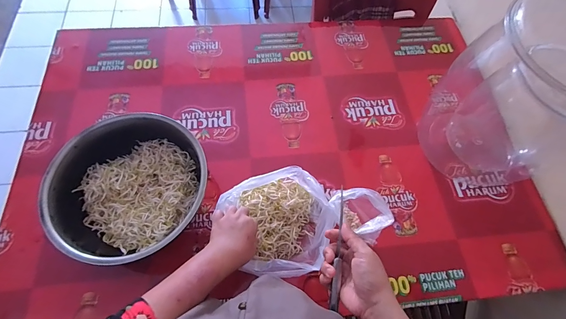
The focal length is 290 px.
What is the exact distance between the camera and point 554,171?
649mm

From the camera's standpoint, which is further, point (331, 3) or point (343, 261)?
point (331, 3)

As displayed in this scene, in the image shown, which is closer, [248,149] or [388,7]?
[248,149]

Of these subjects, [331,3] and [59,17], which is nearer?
[331,3]

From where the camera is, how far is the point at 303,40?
2.858ft

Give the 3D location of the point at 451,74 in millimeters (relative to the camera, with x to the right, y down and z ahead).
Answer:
(364, -183, 624)

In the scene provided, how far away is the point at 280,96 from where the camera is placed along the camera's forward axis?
77.7 cm

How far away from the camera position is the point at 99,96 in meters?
0.758

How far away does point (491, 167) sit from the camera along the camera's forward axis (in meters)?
0.707

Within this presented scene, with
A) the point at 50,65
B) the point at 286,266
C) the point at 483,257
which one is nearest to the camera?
the point at 286,266

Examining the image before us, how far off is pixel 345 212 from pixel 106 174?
0.509m

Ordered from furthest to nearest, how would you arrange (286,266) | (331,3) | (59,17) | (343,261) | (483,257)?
(59,17) → (331,3) → (483,257) → (286,266) → (343,261)

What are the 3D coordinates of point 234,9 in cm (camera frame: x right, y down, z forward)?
(-31.2, -96.6, 186.8)

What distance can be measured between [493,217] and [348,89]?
0.464 m

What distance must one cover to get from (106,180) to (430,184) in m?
0.724

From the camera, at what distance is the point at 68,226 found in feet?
1.901

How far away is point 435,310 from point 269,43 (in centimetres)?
93.2

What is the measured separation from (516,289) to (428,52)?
2.139 feet

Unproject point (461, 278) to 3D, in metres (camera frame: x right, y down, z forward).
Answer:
(0.370, 0.245, 0.598)

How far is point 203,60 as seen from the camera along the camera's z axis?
812mm

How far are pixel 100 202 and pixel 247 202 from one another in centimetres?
29.9

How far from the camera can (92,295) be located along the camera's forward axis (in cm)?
55.6

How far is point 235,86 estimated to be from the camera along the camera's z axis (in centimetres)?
79.0
